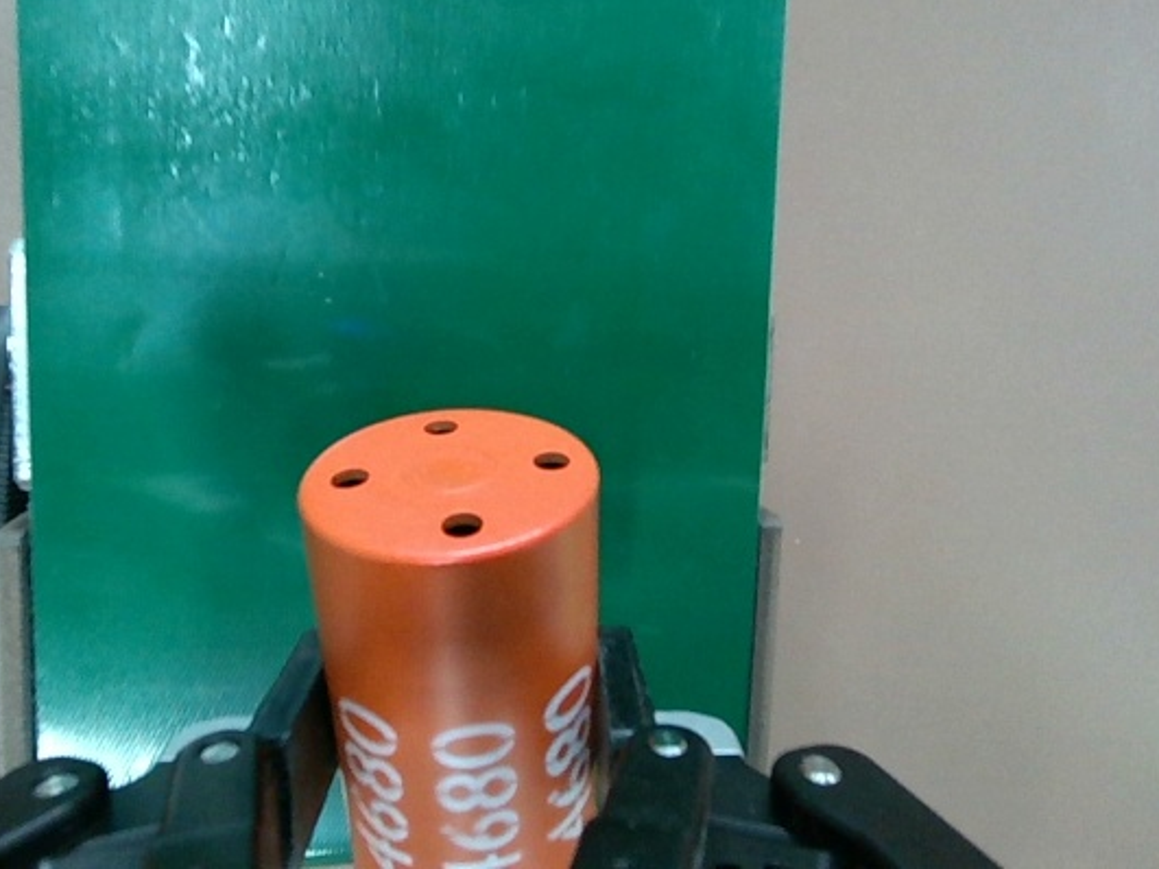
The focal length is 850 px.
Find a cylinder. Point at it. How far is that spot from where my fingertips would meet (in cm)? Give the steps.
Where the fingertips would meet: pixel (469, 674), depth ≈ 16.4 cm
Cylinder: pixel (450, 520), depth ≈ 12.0 cm
Forward = object depth - fingertip depth = 12.0 - 16.4 = -4.4 cm
Right of the fingertips ≈ 0.0 cm
Down from the fingertips ≈ -3.9 cm
Total distance = √(forward² + right² + down²) = √((-4.4)² + 0.0² + (-3.9)²) = 5.9 cm
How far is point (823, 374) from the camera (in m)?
0.261
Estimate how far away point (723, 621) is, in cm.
18.5
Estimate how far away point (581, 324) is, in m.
0.174
